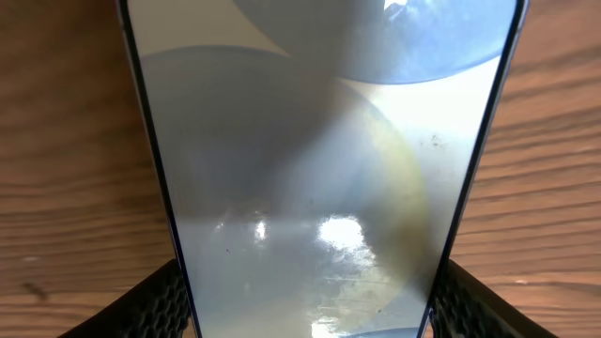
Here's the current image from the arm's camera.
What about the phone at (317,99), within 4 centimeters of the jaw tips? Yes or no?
No

